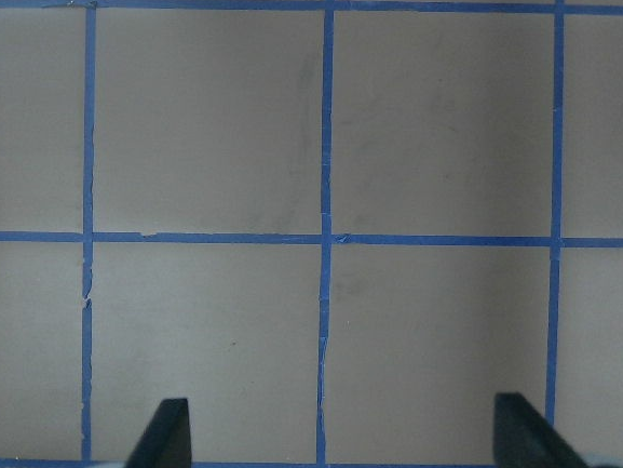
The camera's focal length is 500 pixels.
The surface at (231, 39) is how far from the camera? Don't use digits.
Fifty centimetres
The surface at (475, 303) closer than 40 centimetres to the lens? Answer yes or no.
No
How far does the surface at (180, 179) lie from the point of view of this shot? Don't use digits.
Fifty-one centimetres
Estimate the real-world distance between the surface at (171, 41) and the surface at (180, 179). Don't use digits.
Fourteen centimetres
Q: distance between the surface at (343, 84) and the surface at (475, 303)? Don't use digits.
Twenty-six centimetres
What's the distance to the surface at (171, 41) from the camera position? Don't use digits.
Fifty centimetres
